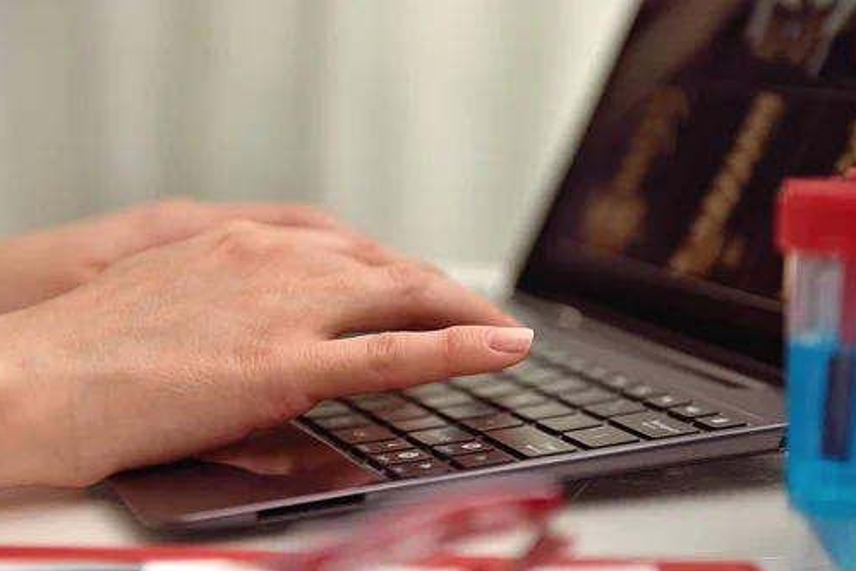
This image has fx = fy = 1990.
How far back from the lens is the keyboard key near (654, 426)? Answer in centimeters. 53.8 cm
